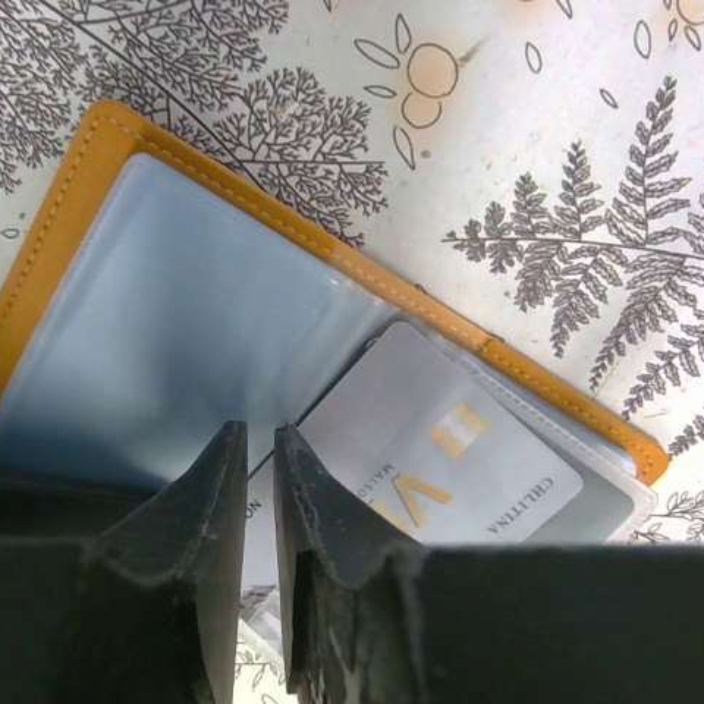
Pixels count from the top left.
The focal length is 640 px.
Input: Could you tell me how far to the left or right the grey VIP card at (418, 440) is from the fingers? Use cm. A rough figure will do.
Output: 4 cm right
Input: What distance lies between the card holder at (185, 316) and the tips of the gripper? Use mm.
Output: approx. 34 mm
